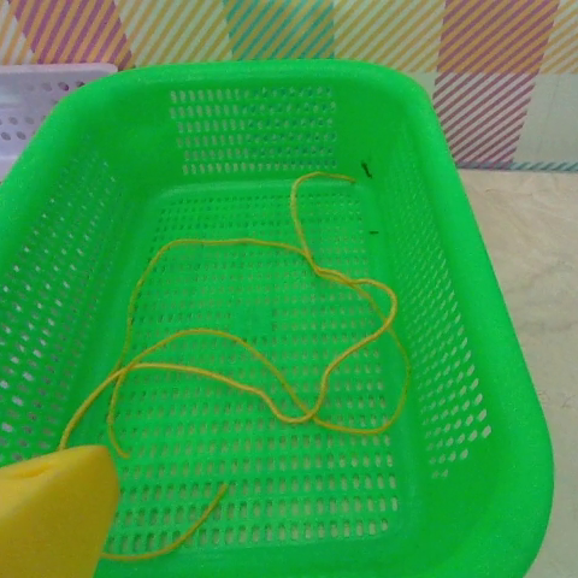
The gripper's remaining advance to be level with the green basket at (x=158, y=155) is 33.2 cm.
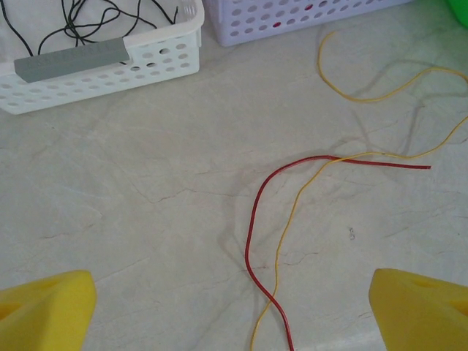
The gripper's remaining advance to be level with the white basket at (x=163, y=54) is 19.8 cm.
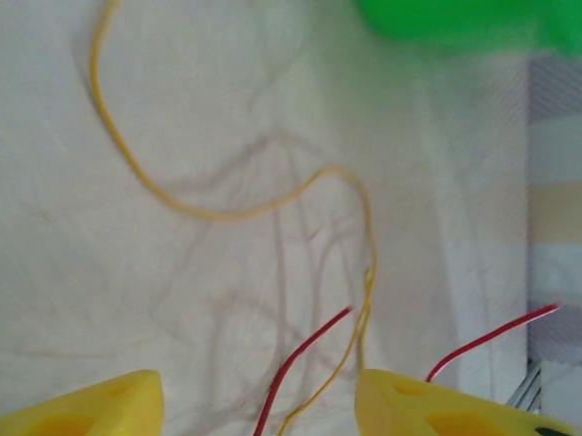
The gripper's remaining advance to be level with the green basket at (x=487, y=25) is 14.2 cm.
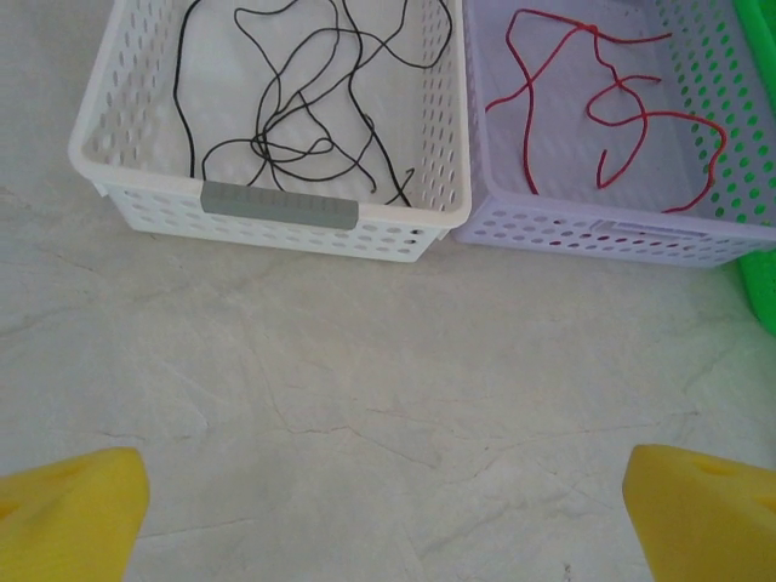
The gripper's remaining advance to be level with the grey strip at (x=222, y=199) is 16.6 cm.
